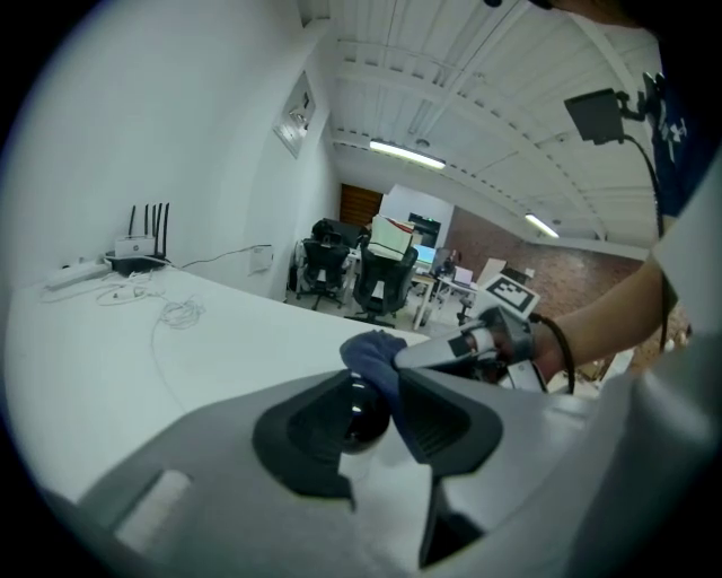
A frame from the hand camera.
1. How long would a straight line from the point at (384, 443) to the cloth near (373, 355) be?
Somewhere around 4.8in.
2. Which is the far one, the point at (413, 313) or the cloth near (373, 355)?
I'd go with the point at (413, 313).
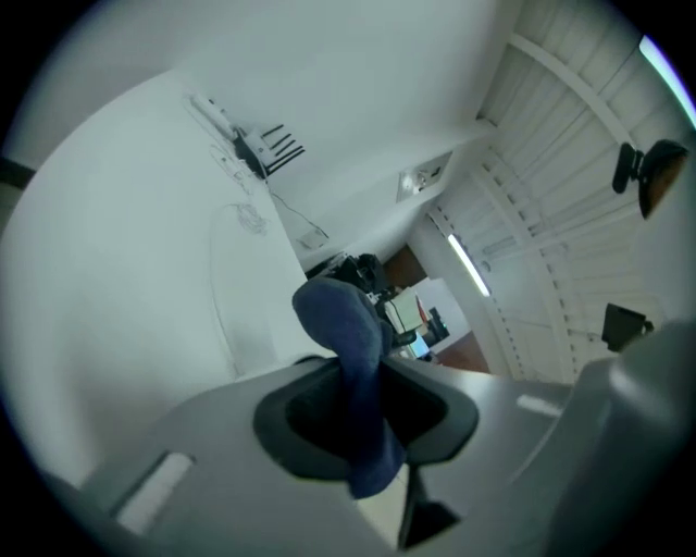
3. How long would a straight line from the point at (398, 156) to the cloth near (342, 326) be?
Somewhere around 56.6in.
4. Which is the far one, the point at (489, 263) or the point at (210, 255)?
I'd go with the point at (489, 263).
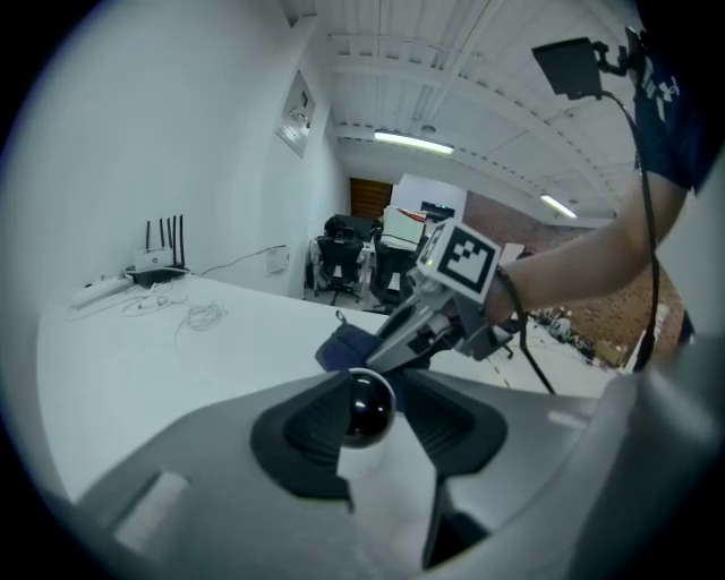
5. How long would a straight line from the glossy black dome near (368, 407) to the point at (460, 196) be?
Somewhere around 198.5in.
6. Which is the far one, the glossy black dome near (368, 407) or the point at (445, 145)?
I'd go with the point at (445, 145).
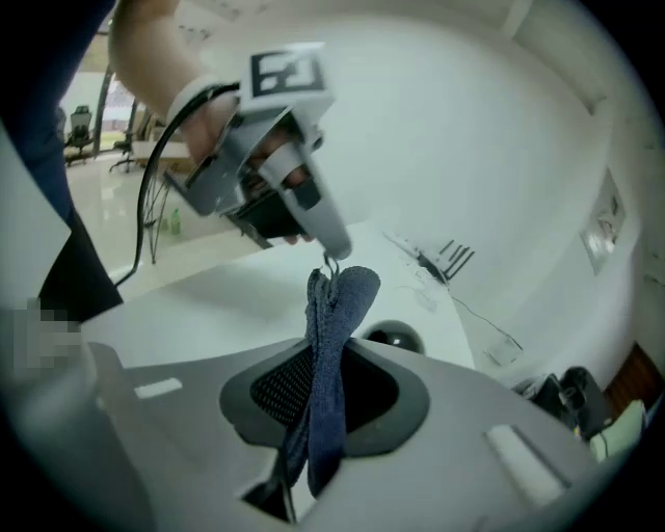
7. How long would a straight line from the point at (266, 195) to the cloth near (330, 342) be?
Somewhere around 5.8in.
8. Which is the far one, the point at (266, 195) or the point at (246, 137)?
I'd go with the point at (266, 195).
